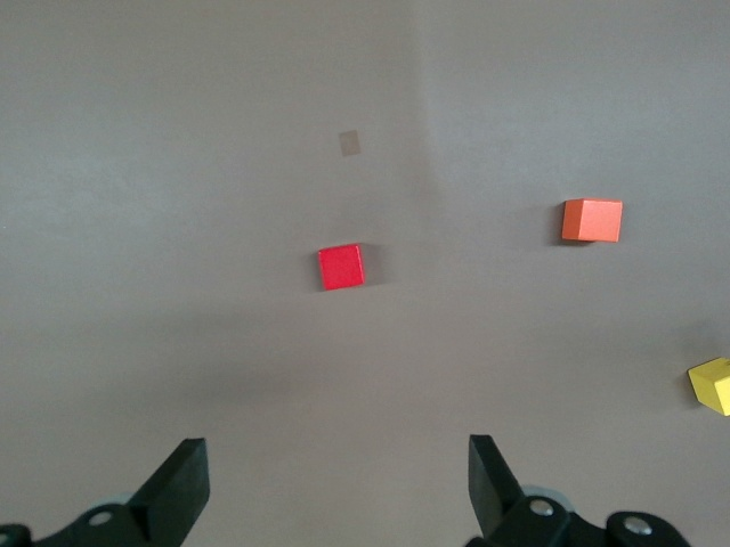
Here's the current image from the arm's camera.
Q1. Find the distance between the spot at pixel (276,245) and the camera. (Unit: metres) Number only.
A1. 0.568

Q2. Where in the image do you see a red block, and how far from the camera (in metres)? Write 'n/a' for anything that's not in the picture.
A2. (340,268), 0.534 metres

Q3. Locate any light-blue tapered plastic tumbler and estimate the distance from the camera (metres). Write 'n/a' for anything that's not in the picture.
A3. n/a

